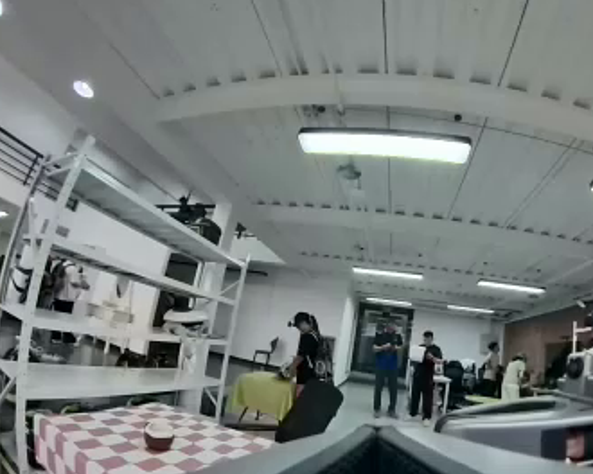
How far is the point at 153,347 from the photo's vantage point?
173.09 inches

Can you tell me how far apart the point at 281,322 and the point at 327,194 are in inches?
129.05

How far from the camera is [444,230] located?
3.092 meters

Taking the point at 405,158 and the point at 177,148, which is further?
the point at 177,148

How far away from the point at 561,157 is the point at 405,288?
153.40 inches

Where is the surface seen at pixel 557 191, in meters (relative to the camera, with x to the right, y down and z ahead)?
(2.434, -0.589, 1.894)

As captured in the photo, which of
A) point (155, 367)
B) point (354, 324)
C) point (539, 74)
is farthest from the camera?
point (354, 324)

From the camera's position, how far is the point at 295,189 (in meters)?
3.418

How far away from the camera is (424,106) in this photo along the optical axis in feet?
5.119

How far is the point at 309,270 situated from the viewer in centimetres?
546.4

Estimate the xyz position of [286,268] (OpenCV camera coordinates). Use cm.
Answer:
(-22.1, 66.2, 586.4)

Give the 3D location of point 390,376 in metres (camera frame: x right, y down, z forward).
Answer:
(1.485, 2.268, 3.840)

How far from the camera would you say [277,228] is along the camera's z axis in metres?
4.632

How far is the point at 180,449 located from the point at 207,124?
8.562 ft

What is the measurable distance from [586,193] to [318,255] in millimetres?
4361

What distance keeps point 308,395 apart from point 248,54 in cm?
222.5

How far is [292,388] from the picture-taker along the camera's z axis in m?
2.699

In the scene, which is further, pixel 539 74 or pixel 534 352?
pixel 534 352

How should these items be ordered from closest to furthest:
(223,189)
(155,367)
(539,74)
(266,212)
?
(539,74) → (155,367) → (223,189) → (266,212)

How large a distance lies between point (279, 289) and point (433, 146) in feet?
15.279

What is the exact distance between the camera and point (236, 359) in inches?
223.73

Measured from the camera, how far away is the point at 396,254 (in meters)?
4.546

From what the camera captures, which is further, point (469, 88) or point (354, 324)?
point (354, 324)
